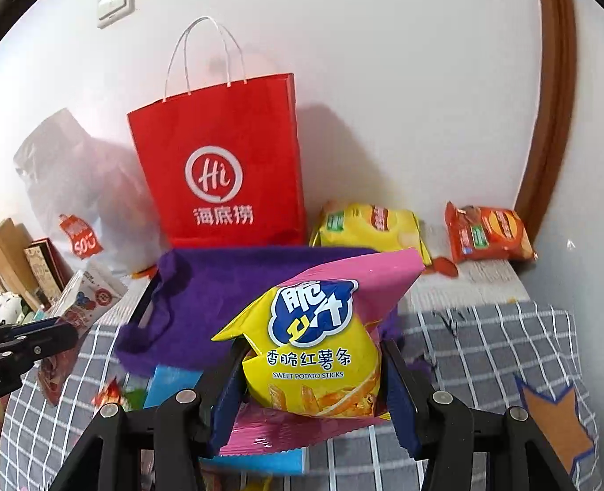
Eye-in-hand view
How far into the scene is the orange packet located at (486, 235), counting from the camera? ~40 centimeters
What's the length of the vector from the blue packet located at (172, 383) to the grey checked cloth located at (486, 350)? ~36 centimeters
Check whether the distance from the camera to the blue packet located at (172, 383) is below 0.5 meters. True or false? True
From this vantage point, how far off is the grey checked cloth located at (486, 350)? ~27 centimeters
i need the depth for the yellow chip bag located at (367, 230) ~41 centimeters
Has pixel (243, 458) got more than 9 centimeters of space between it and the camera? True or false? True
